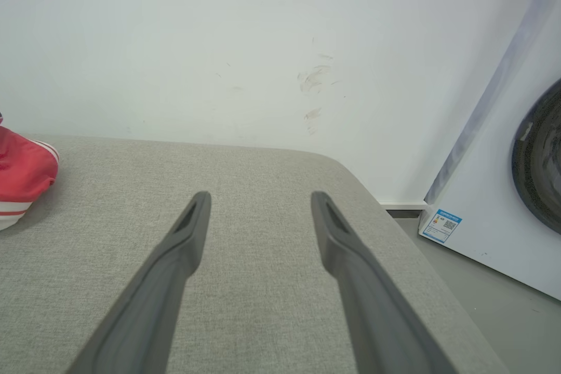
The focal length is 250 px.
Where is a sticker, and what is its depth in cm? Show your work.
Location: (443, 224)
Opposite edges: (432, 238), (450, 214)
Span in pixels = √((450 − 432)² + (238 − 214)²) = 30 px
Actual span ≈ 9.7 cm
Distance from the camera = focal length × actual span / span in pixels = 250 × 9.7 / 30 = 80.8 cm
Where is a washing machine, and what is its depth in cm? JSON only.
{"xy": [507, 214], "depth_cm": 67.1}
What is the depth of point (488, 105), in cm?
69.4
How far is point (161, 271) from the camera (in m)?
0.07
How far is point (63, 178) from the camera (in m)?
0.31
